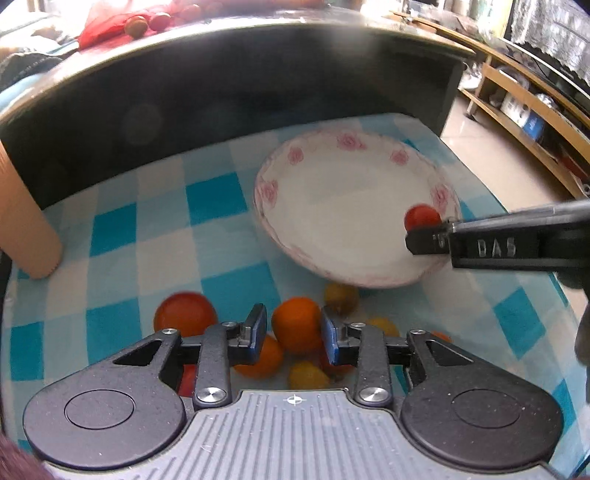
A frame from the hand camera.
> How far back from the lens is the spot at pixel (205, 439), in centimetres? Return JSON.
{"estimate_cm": 4.6}
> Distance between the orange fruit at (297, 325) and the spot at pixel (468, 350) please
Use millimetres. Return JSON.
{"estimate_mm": 146}
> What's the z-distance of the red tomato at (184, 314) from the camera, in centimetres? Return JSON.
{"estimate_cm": 15.9}
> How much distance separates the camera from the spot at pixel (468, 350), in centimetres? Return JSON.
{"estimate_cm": 18.0}
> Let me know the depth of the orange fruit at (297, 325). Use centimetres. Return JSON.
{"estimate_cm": 15.6}
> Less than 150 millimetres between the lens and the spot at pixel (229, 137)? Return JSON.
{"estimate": false}
